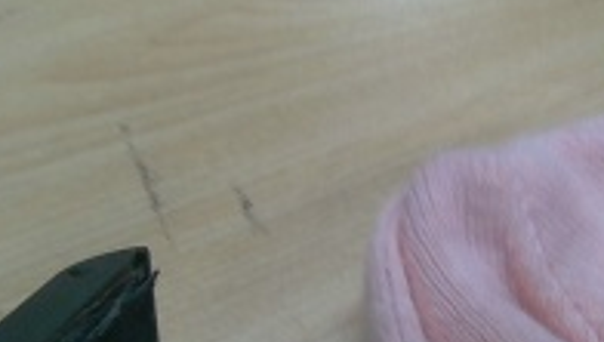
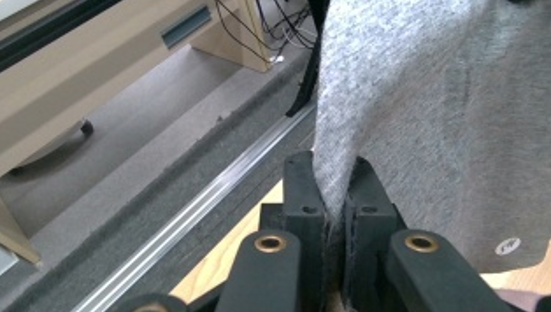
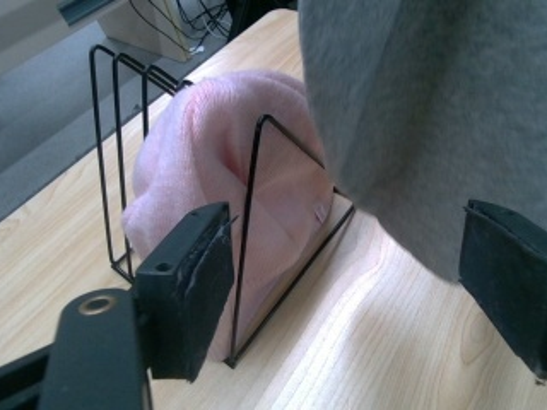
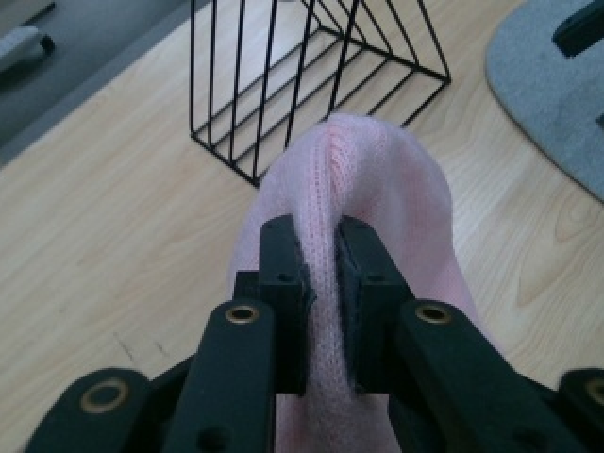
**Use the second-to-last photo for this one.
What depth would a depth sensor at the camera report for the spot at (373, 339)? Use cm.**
28.5 centimetres.

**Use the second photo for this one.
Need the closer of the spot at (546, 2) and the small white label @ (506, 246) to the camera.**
The spot at (546, 2).

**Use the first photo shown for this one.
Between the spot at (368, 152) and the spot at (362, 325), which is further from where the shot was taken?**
The spot at (368, 152).

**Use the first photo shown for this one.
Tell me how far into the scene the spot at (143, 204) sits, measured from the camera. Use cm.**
17.7 centimetres.

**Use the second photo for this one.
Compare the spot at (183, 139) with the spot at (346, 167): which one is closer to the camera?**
The spot at (346, 167).

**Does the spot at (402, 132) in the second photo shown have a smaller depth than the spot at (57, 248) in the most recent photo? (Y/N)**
Y.

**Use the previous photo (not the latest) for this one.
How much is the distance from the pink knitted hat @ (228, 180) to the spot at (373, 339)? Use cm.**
18.2 centimetres.

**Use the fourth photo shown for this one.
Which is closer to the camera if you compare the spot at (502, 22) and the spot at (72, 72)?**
The spot at (502, 22).

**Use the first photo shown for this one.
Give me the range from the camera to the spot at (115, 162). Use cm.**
18.4 centimetres.

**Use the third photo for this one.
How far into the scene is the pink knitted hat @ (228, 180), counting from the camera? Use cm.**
19.1 centimetres.

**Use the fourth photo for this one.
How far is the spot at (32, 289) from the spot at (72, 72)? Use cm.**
145.4 centimetres.

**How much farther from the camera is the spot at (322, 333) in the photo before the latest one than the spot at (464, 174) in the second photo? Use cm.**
12.9 centimetres.

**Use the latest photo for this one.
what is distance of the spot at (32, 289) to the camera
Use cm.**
33.8 centimetres.

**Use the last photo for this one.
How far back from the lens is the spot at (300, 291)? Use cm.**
7.9 centimetres.

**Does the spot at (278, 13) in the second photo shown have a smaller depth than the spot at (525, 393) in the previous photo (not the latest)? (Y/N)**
N.

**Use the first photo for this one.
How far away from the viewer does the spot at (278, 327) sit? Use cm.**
15.8 centimetres.

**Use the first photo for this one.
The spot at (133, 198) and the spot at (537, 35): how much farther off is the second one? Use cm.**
2.9 centimetres.

